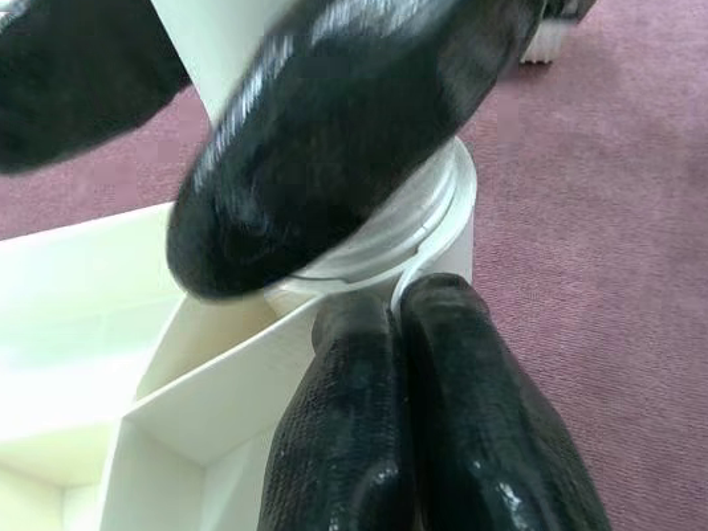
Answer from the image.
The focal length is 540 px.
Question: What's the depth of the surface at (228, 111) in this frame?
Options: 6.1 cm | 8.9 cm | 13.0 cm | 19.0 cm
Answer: 6.1 cm

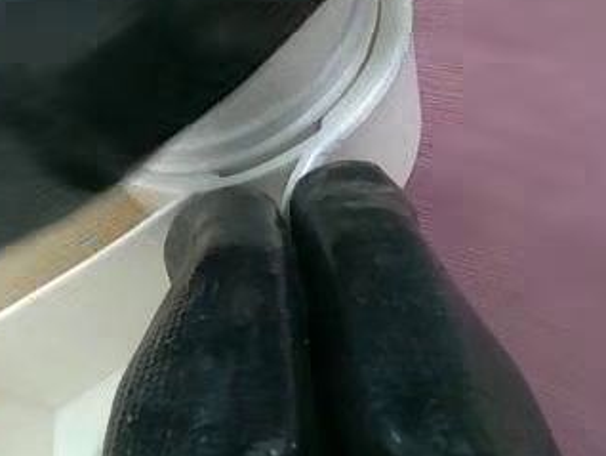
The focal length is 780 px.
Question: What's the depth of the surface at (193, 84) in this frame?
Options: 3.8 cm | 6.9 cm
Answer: 6.9 cm

